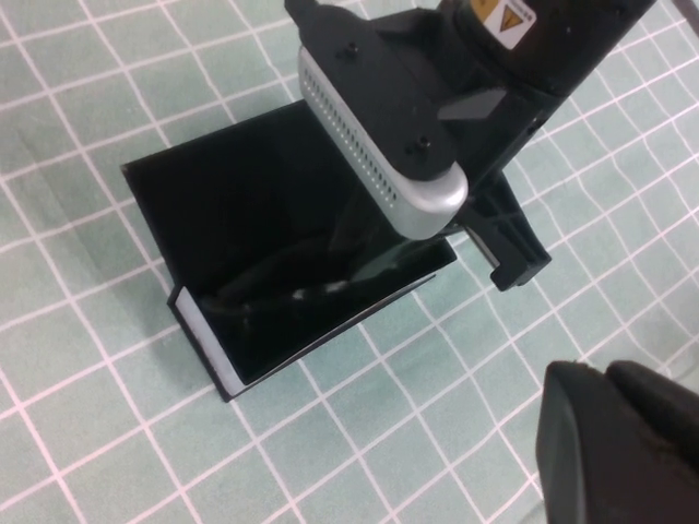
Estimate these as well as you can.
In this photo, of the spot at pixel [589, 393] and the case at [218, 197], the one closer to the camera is the spot at pixel [589, 393].
